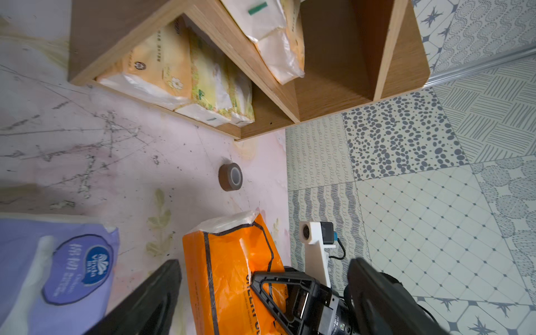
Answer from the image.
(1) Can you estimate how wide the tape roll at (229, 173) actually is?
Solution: Best guess: 5.4 cm.
